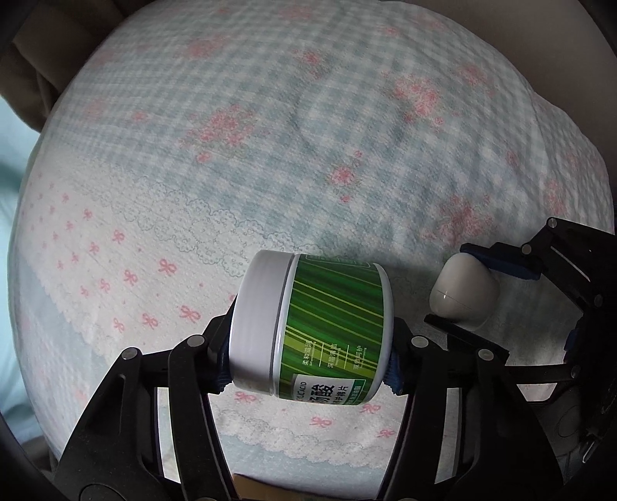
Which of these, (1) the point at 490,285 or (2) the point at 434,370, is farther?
(1) the point at 490,285

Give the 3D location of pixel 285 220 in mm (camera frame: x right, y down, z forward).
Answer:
(-15, -10, 152)

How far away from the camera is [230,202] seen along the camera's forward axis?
0.153 meters

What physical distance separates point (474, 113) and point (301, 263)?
203mm

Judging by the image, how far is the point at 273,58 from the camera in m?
0.162

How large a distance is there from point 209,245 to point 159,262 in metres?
0.045

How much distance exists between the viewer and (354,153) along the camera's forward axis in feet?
0.509

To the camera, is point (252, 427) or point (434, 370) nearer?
point (434, 370)

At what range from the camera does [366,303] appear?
7.9cm

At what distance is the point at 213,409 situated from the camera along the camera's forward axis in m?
0.140

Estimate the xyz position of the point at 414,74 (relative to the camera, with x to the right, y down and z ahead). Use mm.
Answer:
(92, -140, 156)

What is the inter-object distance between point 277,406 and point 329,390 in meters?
0.102

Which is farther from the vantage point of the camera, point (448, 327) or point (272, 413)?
point (272, 413)

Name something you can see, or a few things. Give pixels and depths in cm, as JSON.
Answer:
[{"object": "green-striped white jar", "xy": [312, 328], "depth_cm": 7.4}]

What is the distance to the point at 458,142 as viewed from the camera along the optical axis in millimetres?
152

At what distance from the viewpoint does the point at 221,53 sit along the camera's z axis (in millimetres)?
165

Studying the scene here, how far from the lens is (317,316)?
7.5 centimetres

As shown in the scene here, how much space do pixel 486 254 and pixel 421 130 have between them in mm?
103
